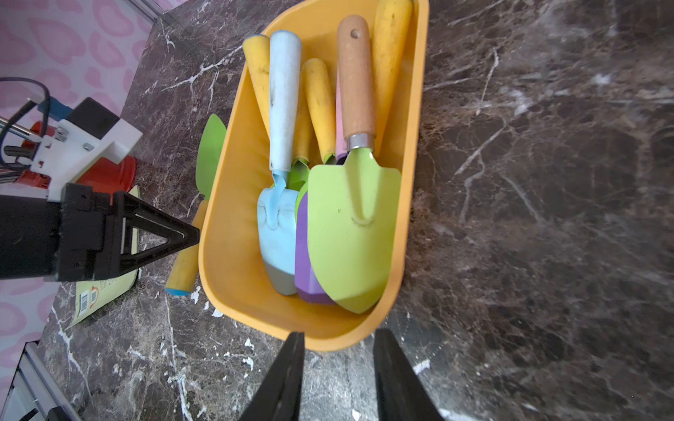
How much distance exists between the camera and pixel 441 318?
163 millimetres

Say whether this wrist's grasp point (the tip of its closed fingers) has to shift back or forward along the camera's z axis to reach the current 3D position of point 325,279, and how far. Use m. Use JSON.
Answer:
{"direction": "forward", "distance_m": 0.062}

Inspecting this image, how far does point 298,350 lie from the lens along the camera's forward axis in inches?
3.43

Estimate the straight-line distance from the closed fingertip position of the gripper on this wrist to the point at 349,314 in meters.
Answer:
0.07

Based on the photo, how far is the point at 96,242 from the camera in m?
0.17

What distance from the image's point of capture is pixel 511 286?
0.15 metres

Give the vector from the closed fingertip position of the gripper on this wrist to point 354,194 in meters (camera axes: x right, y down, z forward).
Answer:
(0.012, -0.061, 0.059)

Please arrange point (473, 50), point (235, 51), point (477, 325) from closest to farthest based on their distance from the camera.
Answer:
point (477, 325) → point (473, 50) → point (235, 51)

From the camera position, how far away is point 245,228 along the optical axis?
224 millimetres

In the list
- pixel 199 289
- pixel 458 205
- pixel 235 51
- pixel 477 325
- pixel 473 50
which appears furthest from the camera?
pixel 235 51

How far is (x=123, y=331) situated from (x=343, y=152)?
39.8cm

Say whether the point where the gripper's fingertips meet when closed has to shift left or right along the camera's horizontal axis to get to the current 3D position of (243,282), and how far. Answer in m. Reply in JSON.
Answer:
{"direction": "left", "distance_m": 0.078}

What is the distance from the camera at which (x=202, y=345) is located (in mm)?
258

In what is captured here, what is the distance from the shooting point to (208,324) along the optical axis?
0.26m

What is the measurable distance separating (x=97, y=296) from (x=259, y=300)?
38.7 cm

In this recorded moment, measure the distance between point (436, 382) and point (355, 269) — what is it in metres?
0.09

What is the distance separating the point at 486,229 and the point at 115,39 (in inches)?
31.77

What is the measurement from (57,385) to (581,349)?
0.66 meters

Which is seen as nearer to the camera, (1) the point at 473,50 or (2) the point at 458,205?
(2) the point at 458,205

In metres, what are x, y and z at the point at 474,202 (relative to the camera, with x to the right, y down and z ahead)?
(0.101, -0.006, 0.170)

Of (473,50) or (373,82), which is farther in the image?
(473,50)

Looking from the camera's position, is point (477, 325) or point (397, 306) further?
point (397, 306)

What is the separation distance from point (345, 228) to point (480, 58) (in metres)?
0.17

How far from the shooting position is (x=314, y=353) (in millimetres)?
197

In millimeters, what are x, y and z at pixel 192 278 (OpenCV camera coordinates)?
(-153, 68, 255)

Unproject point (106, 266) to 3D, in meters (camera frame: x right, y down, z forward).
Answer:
(-0.172, 0.039, 0.178)

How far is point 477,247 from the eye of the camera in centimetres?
16.3
